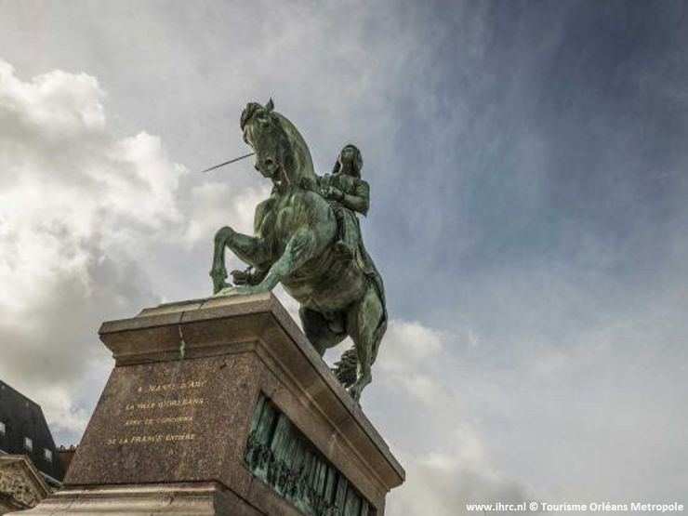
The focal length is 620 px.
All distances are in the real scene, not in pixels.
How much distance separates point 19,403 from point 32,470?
10.0 metres

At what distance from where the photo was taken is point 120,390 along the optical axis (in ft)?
16.9

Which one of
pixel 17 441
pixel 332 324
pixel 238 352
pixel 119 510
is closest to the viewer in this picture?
pixel 119 510

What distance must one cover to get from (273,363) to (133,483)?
1380 mm

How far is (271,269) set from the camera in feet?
20.7

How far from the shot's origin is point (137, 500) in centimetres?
423

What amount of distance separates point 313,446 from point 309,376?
2.37ft

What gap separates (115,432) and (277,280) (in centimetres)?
210

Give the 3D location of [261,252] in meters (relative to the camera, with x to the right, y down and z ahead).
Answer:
(-0.93, -0.06, 7.07)

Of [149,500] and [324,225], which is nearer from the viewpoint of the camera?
[149,500]

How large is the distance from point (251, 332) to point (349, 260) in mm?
2765

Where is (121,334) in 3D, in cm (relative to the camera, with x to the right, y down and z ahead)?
(-192, 66, 538)

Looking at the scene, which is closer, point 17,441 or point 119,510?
point 119,510

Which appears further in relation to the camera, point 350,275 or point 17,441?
point 17,441

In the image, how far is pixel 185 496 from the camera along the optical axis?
4.13 m

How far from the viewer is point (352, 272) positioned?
7691 mm

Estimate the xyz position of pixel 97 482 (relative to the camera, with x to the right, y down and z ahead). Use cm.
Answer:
(-182, 166, 460)

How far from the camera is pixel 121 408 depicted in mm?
5000

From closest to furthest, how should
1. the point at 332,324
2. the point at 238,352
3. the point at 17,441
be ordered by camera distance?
the point at 238,352 < the point at 332,324 < the point at 17,441

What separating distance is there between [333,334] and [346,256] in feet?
4.74

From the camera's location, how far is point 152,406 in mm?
4891

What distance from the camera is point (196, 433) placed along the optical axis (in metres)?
4.54

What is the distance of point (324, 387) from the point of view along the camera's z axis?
561 centimetres
